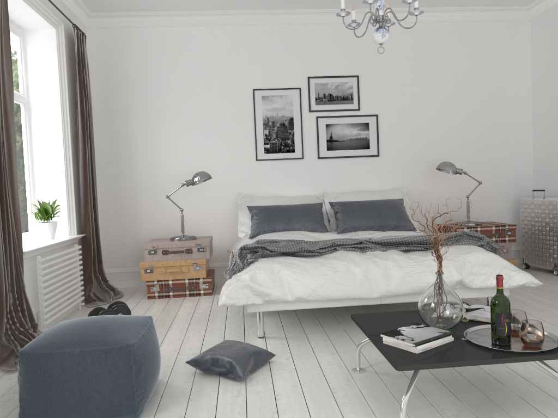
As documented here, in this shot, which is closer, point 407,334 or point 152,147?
point 407,334

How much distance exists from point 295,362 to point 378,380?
53 cm

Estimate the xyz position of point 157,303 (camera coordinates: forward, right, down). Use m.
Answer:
(4.59, -1.15, 0.90)

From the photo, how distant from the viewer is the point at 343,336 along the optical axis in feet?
11.0

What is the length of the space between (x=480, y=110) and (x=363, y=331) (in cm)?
420

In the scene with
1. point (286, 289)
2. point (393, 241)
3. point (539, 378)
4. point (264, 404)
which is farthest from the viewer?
point (393, 241)

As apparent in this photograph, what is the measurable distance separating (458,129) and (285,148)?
2.06m

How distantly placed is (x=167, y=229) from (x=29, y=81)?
2026 mm

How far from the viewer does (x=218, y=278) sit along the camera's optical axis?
551cm

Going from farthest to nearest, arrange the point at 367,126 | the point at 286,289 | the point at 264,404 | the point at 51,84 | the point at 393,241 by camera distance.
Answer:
1. the point at 367,126
2. the point at 51,84
3. the point at 393,241
4. the point at 286,289
5. the point at 264,404

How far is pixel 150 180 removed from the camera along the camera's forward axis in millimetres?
5428

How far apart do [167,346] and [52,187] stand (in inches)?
86.1

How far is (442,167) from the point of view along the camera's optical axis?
5.15 metres

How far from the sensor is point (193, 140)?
5.45 m

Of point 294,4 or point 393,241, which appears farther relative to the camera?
point 294,4

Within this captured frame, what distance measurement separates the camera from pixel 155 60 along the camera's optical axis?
538cm

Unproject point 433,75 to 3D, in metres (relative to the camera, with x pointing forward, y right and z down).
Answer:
(5.64, 1.80, -1.55)

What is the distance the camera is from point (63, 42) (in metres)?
4.57

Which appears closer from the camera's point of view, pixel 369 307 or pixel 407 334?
pixel 407 334

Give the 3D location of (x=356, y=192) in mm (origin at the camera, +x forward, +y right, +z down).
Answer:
(5370, 857, -185)

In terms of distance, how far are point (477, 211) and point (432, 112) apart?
1.30 metres

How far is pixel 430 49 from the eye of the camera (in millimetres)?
5624

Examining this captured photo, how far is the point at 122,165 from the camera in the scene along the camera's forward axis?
539 centimetres
